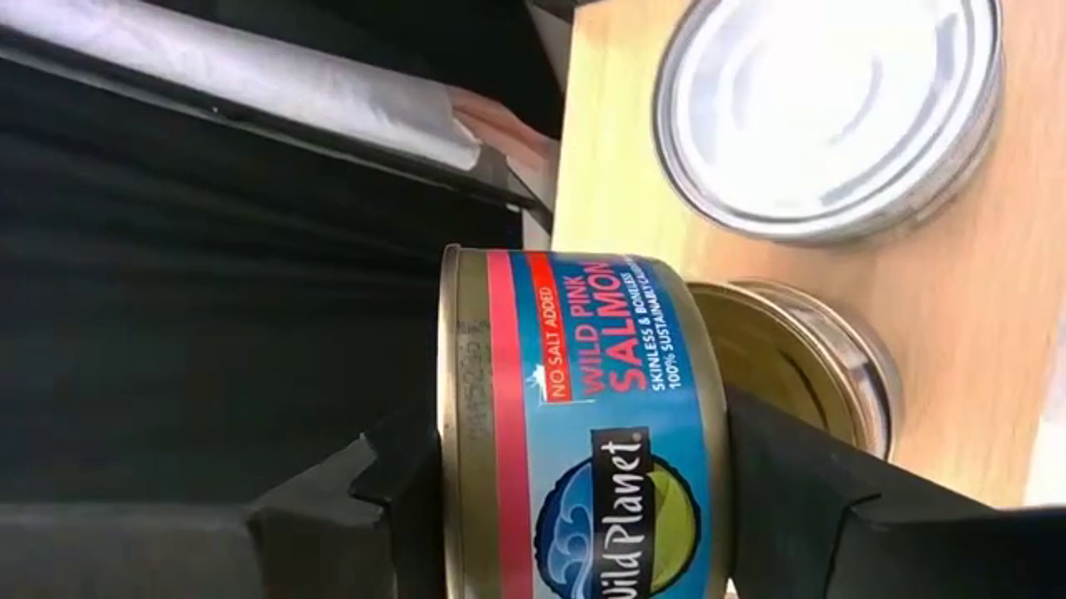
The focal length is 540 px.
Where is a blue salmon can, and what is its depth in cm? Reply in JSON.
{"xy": [582, 423], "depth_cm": 7.6}
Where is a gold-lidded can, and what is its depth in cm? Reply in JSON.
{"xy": [800, 360], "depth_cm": 13.4}
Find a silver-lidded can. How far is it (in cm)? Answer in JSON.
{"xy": [831, 102], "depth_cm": 14.0}
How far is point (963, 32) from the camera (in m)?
0.12
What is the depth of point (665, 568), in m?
0.08
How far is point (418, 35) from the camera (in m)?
1.14
